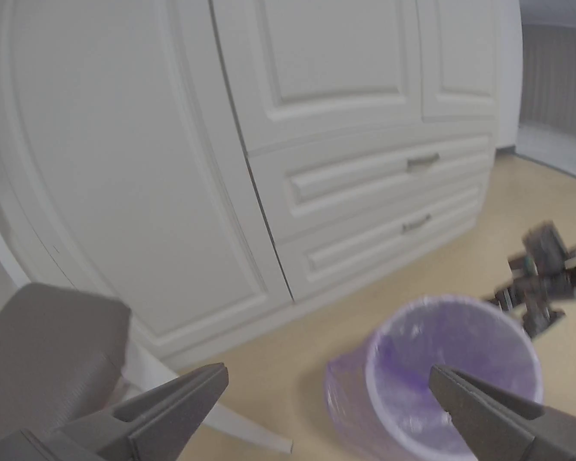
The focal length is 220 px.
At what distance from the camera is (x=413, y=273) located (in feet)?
2.036

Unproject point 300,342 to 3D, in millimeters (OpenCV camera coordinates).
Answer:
(26, 285, 528)

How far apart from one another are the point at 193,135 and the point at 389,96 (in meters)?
0.368

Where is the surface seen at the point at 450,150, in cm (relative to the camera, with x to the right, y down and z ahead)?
(42.5, -23.1, 49.1)

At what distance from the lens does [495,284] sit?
0.483 metres

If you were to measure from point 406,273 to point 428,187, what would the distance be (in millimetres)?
278

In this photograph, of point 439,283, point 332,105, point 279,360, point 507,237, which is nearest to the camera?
point 332,105

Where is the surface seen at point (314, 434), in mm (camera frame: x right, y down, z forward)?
(36, 396, 328)

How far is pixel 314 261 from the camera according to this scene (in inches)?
20.12

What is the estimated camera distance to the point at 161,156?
32.2 cm

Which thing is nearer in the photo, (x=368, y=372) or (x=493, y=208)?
(x=368, y=372)

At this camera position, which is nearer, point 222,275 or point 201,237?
point 201,237

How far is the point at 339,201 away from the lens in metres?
0.460

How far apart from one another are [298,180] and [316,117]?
0.382ft

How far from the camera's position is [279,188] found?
407 mm

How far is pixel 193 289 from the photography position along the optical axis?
43.8cm

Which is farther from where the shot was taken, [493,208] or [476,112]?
[493,208]

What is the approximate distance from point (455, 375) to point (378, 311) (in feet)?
1.771

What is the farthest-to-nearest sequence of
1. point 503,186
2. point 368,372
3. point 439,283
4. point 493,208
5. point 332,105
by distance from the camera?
1. point 503,186
2. point 493,208
3. point 439,283
4. point 332,105
5. point 368,372

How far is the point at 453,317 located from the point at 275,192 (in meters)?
0.368

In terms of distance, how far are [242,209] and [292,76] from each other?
23.7 centimetres

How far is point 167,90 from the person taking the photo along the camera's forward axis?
28.5 centimetres

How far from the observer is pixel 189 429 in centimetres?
6.0
